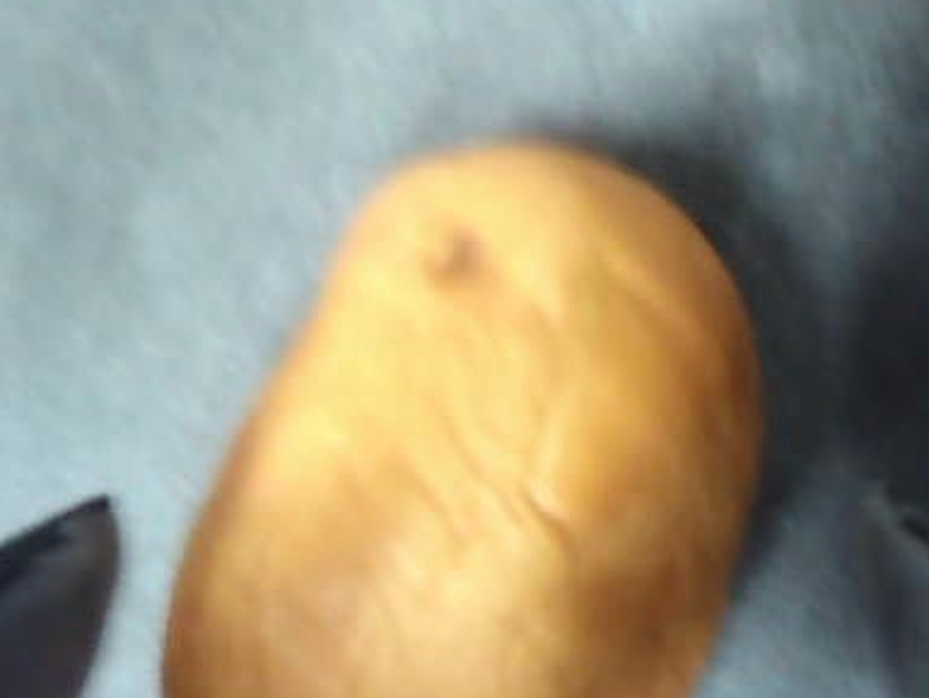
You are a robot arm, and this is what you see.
Operator: I want to know how far the potato at (x=471, y=513) is from the camera. Use a full sentence.
Robot: The camera is separated from the potato at (x=471, y=513) by 4.0 inches.
Operator: Teleop check: in the wrist view, should I jog up or down to line up with the potato at (x=471, y=513), and how far? Use a full sentence.
Robot: Seen from the wrist camera, the potato at (x=471, y=513) sits off the gripper axis vertically, at 0.7 inches up.
